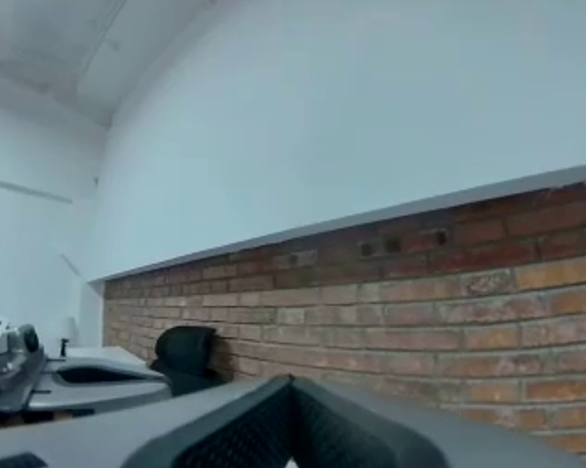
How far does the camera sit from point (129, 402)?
6.05 inches

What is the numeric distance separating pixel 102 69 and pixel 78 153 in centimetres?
73.0

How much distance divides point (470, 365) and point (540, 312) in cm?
18.0

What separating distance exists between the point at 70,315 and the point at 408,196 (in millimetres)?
2394

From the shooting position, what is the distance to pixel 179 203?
1.06 meters

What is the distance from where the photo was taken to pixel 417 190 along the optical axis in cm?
50.1

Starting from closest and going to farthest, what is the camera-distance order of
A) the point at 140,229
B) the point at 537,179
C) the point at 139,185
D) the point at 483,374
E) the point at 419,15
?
1. the point at 537,179
2. the point at 483,374
3. the point at 419,15
4. the point at 140,229
5. the point at 139,185

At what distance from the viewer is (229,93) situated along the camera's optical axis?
994mm

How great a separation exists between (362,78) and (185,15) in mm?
1595

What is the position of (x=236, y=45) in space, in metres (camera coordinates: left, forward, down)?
(0.244, 1.055, -0.801)

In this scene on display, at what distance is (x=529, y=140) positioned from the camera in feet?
1.25

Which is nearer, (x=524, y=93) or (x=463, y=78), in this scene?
(x=524, y=93)

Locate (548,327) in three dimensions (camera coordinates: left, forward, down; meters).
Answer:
(-0.494, 0.405, 0.178)

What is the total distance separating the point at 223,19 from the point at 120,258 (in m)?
1.37

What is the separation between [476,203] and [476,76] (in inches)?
10.59

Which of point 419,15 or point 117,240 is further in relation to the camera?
point 117,240

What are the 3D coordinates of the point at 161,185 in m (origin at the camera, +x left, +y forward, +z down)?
(0.600, 1.208, -0.224)

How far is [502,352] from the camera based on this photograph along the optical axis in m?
0.45

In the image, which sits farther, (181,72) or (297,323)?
(181,72)

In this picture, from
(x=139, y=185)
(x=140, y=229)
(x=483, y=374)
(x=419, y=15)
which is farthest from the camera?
(x=139, y=185)

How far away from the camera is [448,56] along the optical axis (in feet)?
1.63

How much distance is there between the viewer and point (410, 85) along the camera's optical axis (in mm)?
546

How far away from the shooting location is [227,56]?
3.540 feet
